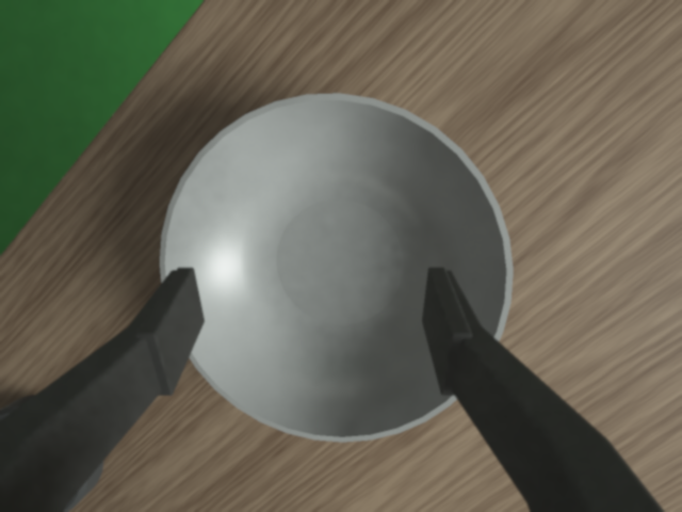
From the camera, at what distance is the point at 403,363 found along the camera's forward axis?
0.250 m

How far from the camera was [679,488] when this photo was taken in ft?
0.855

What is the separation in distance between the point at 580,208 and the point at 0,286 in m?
0.387

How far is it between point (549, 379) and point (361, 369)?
0.115 meters

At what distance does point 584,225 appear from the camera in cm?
23.9

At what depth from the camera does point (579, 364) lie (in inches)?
10.03

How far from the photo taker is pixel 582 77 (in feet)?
0.739

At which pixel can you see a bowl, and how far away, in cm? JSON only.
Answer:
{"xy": [333, 261], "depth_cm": 26.0}

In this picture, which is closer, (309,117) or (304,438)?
(309,117)

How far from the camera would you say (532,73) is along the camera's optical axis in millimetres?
228

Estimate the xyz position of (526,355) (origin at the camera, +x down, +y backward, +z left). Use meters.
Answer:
(0.061, -0.258, -0.114)

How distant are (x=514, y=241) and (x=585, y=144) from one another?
6.4 cm

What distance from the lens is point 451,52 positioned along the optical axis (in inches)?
9.13

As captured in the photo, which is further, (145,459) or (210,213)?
(145,459)

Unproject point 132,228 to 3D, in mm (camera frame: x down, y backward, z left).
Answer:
(-18, -279, 138)

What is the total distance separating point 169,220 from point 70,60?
3.732 ft

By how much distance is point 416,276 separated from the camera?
253mm

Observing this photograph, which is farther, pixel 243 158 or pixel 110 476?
pixel 110 476
